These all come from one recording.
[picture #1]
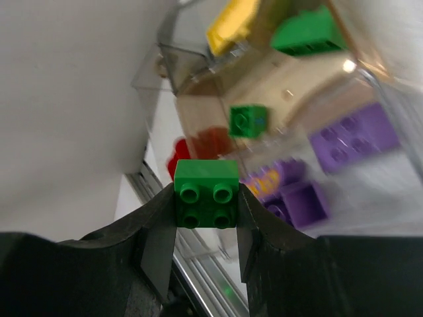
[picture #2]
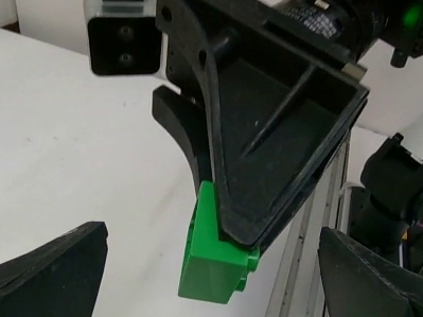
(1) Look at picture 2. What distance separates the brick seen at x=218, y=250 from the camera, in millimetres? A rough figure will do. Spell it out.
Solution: one hundred thirty-three millimetres
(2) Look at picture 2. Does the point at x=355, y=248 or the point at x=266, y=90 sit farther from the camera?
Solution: the point at x=266, y=90
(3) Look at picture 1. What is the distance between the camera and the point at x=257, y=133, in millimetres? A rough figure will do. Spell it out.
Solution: two hundred forty-two millimetres
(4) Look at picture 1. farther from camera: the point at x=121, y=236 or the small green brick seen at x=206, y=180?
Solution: the small green brick seen at x=206, y=180
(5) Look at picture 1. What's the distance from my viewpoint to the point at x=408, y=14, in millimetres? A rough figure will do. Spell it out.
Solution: one hundred sixty-three millimetres
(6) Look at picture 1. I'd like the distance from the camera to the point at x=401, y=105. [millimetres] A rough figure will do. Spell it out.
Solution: one hundred sixty-nine millimetres
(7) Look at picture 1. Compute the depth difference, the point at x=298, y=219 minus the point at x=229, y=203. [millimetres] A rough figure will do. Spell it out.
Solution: fifty-eight millimetres
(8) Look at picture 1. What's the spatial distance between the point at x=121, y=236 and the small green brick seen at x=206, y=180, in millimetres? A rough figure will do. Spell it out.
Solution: fifty-five millimetres
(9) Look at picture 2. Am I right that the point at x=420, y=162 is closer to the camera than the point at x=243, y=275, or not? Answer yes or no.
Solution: no
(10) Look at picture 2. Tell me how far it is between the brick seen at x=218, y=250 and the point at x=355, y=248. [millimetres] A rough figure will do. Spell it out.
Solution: forty-three millimetres
